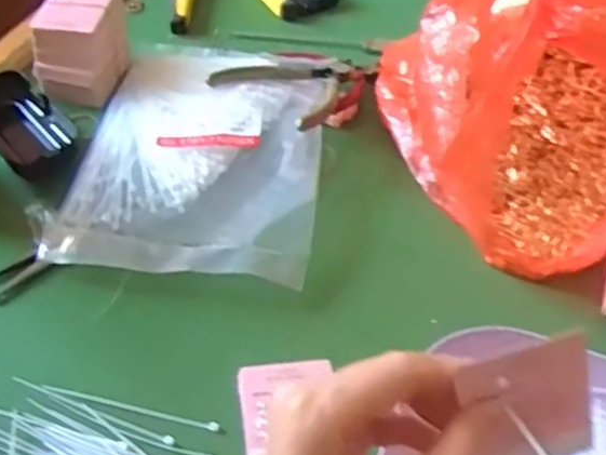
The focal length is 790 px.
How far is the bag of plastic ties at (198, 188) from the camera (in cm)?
54.7
